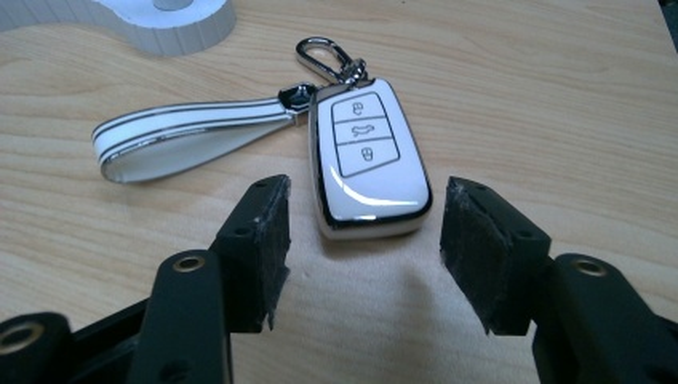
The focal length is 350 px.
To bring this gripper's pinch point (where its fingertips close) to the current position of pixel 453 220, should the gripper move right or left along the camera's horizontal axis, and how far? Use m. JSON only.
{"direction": "right", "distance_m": 0.022}

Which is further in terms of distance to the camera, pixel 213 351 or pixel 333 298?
pixel 333 298

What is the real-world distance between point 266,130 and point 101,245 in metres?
0.07

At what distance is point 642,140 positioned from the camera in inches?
6.31

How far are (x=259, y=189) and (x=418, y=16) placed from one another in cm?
16.8

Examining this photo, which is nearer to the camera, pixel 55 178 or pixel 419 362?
pixel 419 362

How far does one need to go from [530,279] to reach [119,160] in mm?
126

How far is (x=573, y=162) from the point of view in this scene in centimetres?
15.1

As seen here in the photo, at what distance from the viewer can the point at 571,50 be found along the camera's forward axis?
0.639ft

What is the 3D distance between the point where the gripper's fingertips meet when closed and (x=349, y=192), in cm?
0.9

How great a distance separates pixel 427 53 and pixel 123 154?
15.2 centimetres

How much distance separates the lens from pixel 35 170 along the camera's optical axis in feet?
0.44

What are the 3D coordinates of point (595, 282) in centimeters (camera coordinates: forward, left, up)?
(6.1, -4.5, -1.6)

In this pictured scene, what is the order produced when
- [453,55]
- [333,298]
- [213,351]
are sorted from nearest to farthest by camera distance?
[213,351] < [333,298] < [453,55]

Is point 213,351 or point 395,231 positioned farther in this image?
point 395,231

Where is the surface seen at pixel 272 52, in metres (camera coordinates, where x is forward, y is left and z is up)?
(0.181, 0.034, 0.073)

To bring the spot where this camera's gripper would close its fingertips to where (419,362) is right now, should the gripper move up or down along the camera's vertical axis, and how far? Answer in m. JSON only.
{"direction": "down", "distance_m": 0.046}

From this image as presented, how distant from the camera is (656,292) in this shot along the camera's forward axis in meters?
0.12

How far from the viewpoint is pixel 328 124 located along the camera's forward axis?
0.13 metres

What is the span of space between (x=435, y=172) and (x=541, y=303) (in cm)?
8.2

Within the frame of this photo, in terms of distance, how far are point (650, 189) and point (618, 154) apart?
0.063ft

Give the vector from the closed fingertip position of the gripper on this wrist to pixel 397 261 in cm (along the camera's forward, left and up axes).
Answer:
(1.0, -1.2, -1.8)

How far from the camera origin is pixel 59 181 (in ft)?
0.44

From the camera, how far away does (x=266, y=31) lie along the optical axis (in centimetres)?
19.0

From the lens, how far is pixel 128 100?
6.22 inches

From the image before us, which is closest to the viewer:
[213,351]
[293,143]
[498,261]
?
[213,351]

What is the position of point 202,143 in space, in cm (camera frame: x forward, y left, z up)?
(13.3, 5.2, 1.9)
